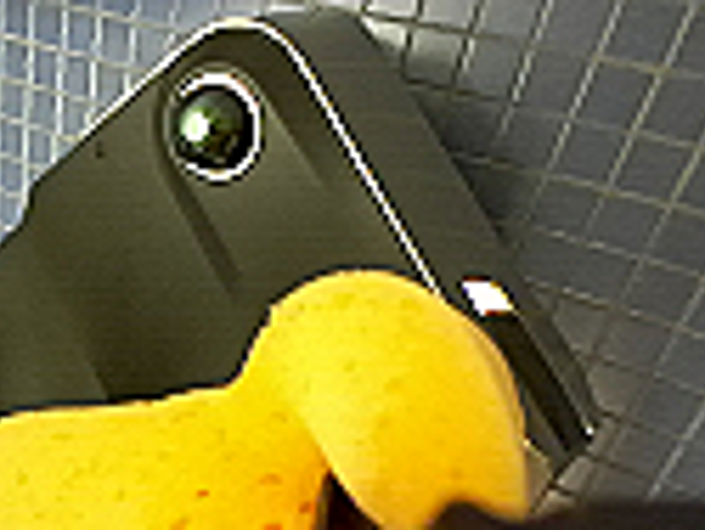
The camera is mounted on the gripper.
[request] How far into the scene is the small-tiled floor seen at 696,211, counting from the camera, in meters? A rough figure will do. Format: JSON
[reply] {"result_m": 0.45}
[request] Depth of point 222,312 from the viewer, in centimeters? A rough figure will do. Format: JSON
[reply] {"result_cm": 27}
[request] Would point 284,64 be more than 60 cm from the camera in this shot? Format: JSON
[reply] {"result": false}
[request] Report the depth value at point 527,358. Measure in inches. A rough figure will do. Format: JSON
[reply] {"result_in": 11}
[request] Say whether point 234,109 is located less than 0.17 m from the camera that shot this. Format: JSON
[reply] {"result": false}
